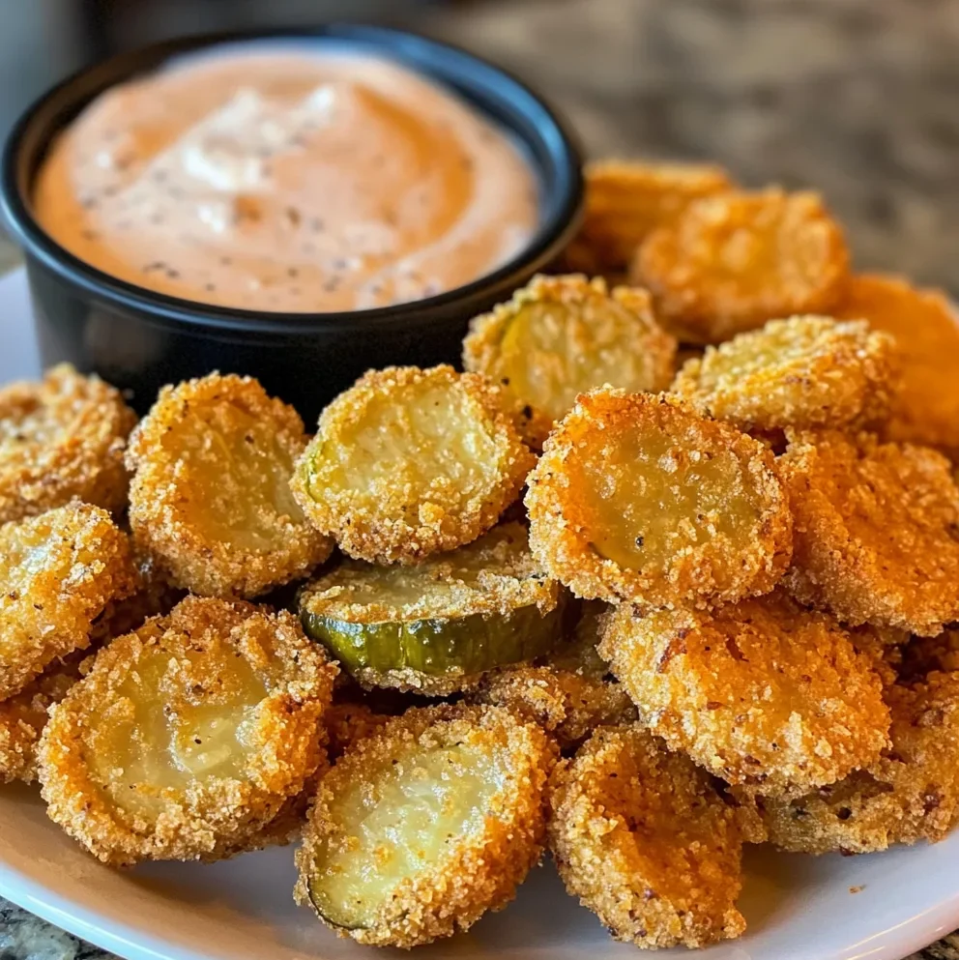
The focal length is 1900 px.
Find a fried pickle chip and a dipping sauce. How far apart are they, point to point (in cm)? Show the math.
Fried pickle chip: pixel (188, 736), depth ~ 23.6 cm
Dipping sauce: pixel (285, 183), depth ~ 30.5 cm
Difference in the image plane ~ 8.0 cm
Depth difference = 30.5 - 23.6 = 6.9 cm
Distance = sqrt(difference in the image plane**2 + depth difference**2) = sqrt(8.0**2 + 6.9**2) = 10.6 cm
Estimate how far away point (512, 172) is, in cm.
32.1
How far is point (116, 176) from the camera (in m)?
0.309
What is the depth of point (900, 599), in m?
0.243
